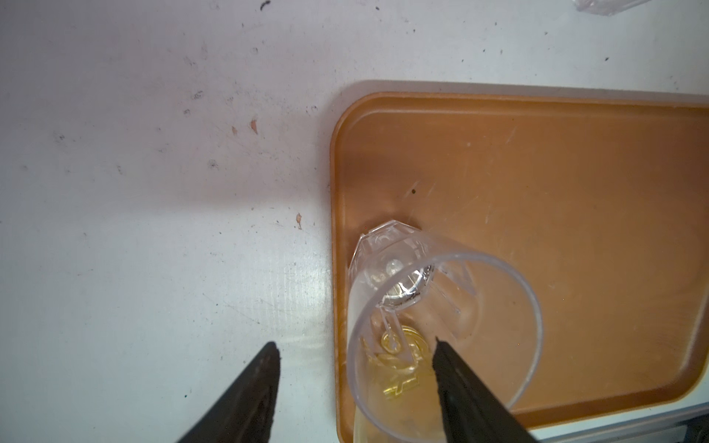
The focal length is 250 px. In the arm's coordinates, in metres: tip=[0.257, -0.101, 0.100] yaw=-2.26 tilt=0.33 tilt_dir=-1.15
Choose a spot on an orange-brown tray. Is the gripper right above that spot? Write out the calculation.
Orange-brown tray: pixel (569, 186)
Where the gripper would land: (335, 271)
Error right in the image ≈ 0.187 m
Error up in the image ≈ 0.054 m
Image right, in the arm's axes = (cos(yaw), sin(yaw)) = (cos(-2.26), sin(-2.26)) = (-0.636, -0.772)
Image up, in the arm's axes = (-sin(yaw), cos(yaw)) = (0.772, -0.636)
Move = error right × image right + error up × image up = 0.187 × (-0.636, -0.772) + 0.054 × (0.772, -0.636) = (-0.077, -0.179) m
New position = tip + move = (0.257, -0.101) + (-0.077, -0.179) = (0.180, -0.280) m
Distance to move = √((-0.077)² + (-0.179)²) = 0.195 m
Lined up (within 0.02 m)? 0.195 ≥ 0.02, so no
